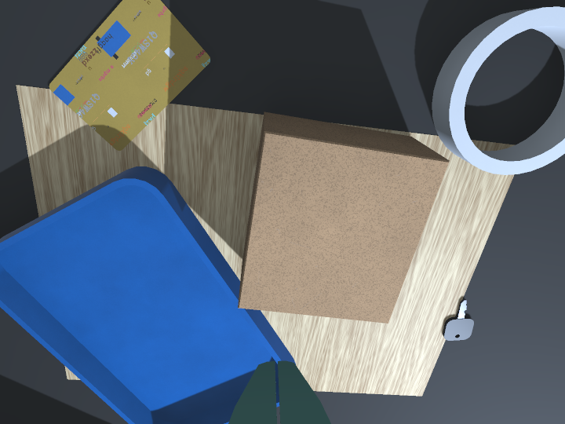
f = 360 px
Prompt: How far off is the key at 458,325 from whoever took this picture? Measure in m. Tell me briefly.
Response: Close to 0.312 m.

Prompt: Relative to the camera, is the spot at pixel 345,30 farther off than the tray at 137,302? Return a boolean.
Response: False

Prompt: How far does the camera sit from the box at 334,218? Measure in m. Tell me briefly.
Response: Looks like 0.202 m.

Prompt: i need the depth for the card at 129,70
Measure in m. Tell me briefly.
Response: I'd say 0.216 m.

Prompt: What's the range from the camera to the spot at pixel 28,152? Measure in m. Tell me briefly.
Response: It's about 0.234 m away.

